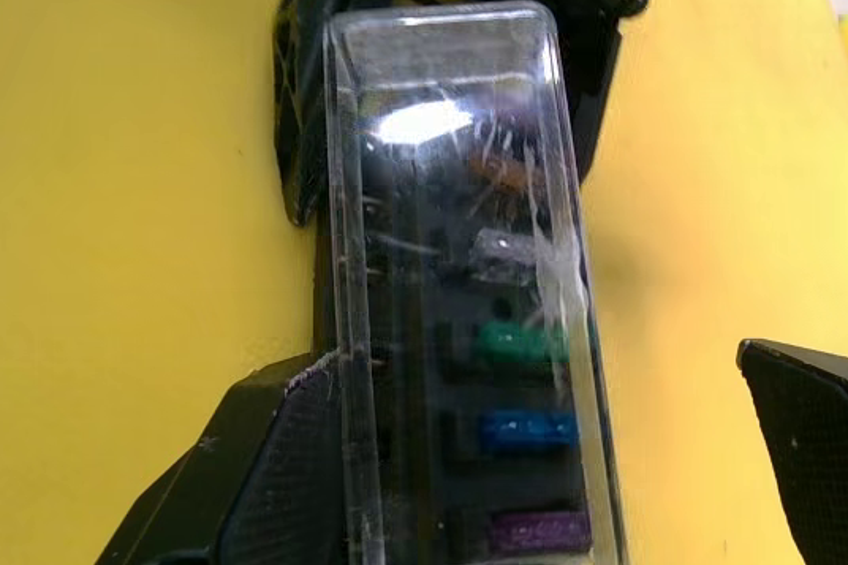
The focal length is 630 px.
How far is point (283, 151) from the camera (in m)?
0.122
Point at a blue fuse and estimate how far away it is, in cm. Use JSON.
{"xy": [505, 429], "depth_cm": 10.7}
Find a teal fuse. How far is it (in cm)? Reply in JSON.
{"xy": [502, 342], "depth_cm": 11.2}
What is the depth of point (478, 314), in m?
0.113
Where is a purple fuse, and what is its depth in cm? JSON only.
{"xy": [516, 532], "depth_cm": 10.2}
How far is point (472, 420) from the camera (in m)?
0.107
